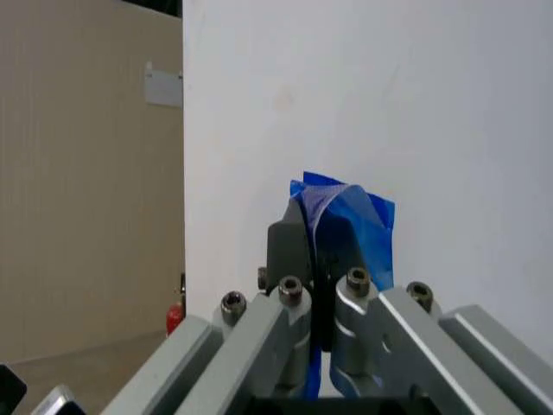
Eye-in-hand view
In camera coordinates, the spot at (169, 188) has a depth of 229 centimeters.
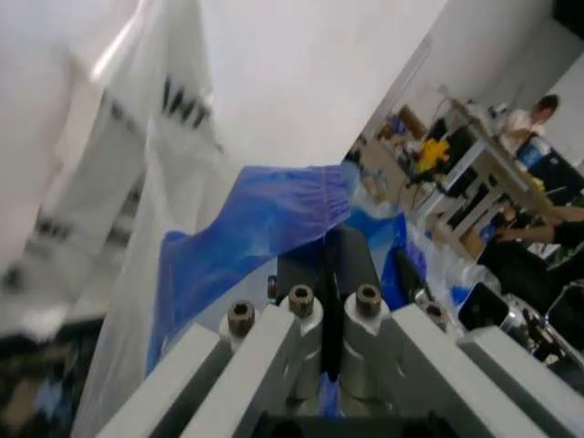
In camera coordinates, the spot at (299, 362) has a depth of 9 centimeters.
